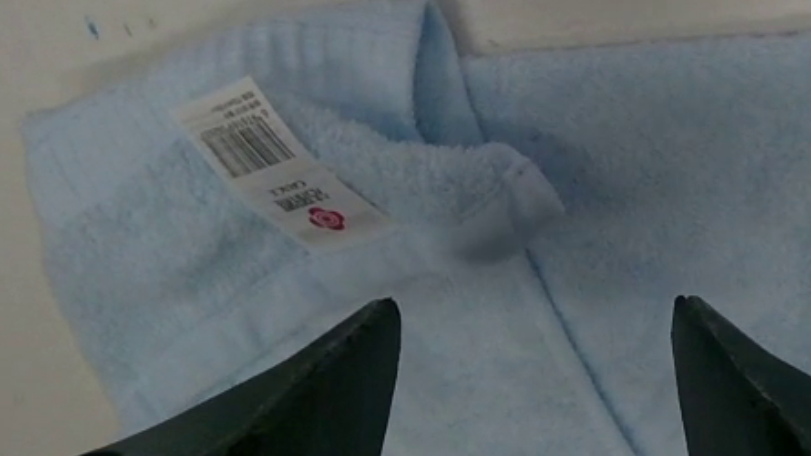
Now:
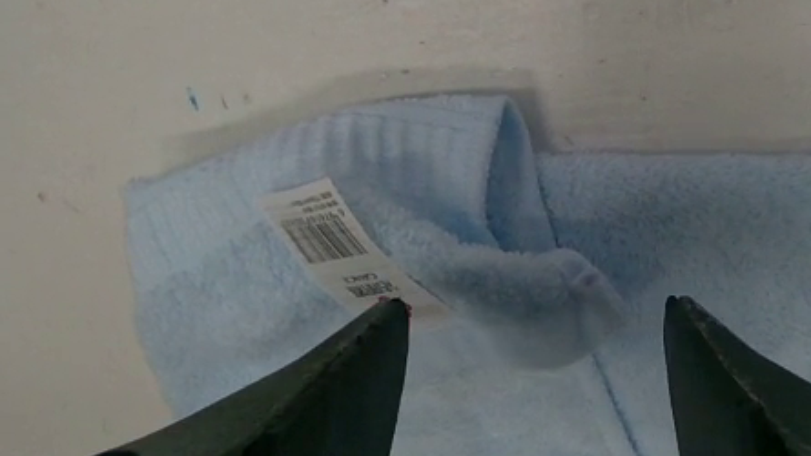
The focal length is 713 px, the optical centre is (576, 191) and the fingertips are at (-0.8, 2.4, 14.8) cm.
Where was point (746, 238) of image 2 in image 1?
[669, 122]
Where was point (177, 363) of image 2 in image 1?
[95, 310]
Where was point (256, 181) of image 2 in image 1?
[170, 97]
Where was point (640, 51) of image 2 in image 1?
out of view
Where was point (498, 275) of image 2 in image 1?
[429, 170]
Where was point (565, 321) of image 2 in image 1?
[498, 215]
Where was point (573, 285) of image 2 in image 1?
[505, 176]
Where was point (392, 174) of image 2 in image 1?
[315, 81]
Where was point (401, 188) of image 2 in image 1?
[326, 95]
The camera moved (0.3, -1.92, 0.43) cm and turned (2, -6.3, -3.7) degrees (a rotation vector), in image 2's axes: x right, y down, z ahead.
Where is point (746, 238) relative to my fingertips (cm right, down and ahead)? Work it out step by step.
Match in image 1: (669, 122)
Lens distortion: small
With the camera's turn undone = (669, 122) rotated by (-2, 6.3, 3.7) degrees = (753, 155)
Shift in y = 155 - 238 = -83 px
Pixels from centre = 155 - 191 = -36 px
Depth = (focal length × move down - pixels from centre × move ahead) / shift = (713 × (-1.92) - (-36) × 0.43) / (-83) = (-1368.96 - (-15.48)) / (-83) = -1353.48 / (-83) = 16.3 cm
Right of the camera = (x - centre x) × depth / focal length = (746 - 576) × 16.3 / 713 = 3.9 cm
Down from the camera = (y - centre y) × depth / focal length = (238 - 191) × 16.3 / 713 = 1.1 cm
From the fingertips = (right, down, depth) - fingertips = (3.9, 1.1, 16.3) - (-0.8, 2.4, 14.8) = (4.7, -1.3, 1.5) cm
Between the fingers? no
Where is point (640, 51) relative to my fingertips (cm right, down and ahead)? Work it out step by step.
Match in image 1: out of view, so can't triangulate
Estimated depth ≈ 16.0 cm
Right of the camera = (x - centre x) × depth / focal length = (640 - 576) × 16.0 / 713 = 1.4 cm
Down from the camera = (y - centre y) × depth / focal length = (51 - 191) × 16.0 / 713 = -3.1 cm
From the fingertips = (right, down, depth) - fingertips = (1.4, -3.1, 16.0) - (-0.8, 2.4, 14.8) = (2.2, -5.5, 1.2) cm
Between the fingers? no
